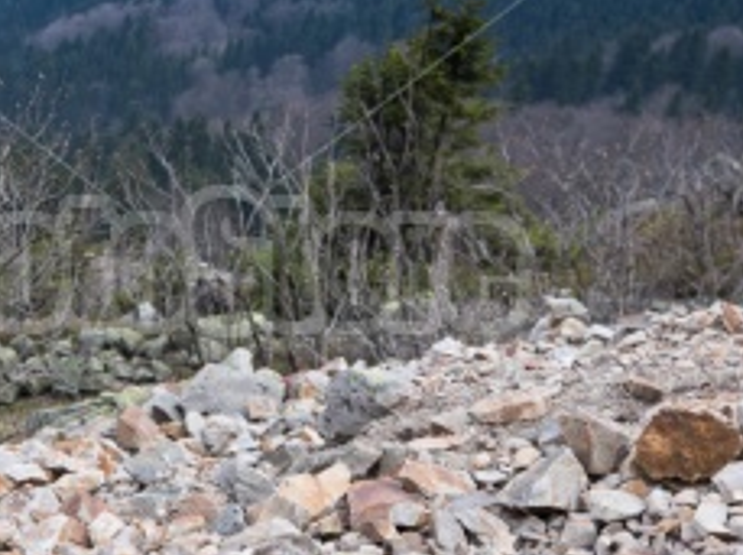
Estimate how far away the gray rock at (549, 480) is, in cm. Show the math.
Opposite edges: (507, 484), (588, 484)
True size ≈ 29.0 cm
Size in pixels = 588 - 507 = 81 px
Focal length ≈ 1360 px
Depth = focal length × true size / size in pixels = 1360 × 29.0 / 81 = 486.9 cm
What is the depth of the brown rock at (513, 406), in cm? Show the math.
Opposite edges: (470, 414), (546, 398)
True size ≈ 33.4 cm
Size in pixels = √((546 - 470)² + (414 - 398)²) = 78 px
Depth = focal length × true size / size in pixels = 1360 × 33.4 / 78 = 582.4 cm
